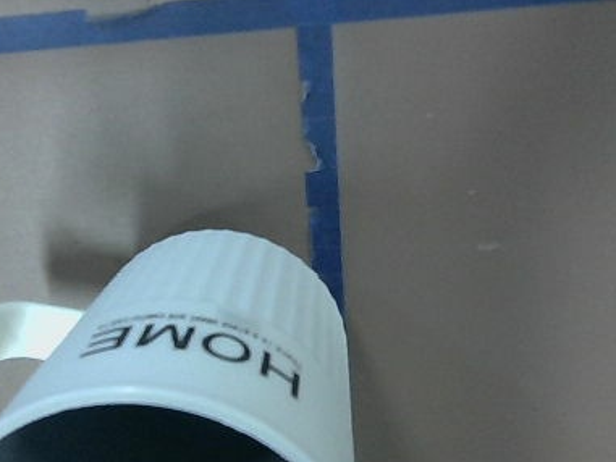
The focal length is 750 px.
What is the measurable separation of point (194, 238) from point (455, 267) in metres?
0.09

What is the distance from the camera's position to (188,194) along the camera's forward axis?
240 mm

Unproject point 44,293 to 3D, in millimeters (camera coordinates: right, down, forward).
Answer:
(-90, 21, 251)

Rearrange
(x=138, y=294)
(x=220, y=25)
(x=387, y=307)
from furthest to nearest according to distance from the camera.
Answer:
(x=387, y=307) > (x=220, y=25) > (x=138, y=294)

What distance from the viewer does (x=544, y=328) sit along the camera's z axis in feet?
0.82

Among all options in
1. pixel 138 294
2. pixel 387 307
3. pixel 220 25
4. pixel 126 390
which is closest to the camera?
pixel 126 390

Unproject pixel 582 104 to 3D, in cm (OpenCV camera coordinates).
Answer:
(8.2, -3.8, 22.9)

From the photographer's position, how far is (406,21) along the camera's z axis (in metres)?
0.22

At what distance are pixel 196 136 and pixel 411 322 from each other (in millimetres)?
93

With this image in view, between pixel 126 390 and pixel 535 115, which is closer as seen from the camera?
pixel 126 390

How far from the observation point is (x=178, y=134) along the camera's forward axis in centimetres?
23.5

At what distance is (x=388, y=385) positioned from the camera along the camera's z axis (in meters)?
0.26

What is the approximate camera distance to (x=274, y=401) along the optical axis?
0.477 feet

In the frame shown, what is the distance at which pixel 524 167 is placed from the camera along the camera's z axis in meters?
0.23

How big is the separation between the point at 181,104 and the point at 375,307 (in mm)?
91

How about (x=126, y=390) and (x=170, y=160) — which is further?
(x=170, y=160)

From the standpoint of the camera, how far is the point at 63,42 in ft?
0.75

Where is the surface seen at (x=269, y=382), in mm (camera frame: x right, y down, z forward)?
(-8, 31, 150)

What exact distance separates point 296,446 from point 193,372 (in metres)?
0.02

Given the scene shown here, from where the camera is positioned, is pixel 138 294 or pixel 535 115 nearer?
pixel 138 294

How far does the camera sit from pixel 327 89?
0.23m

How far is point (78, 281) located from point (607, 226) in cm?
17.3

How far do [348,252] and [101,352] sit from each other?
0.368 feet
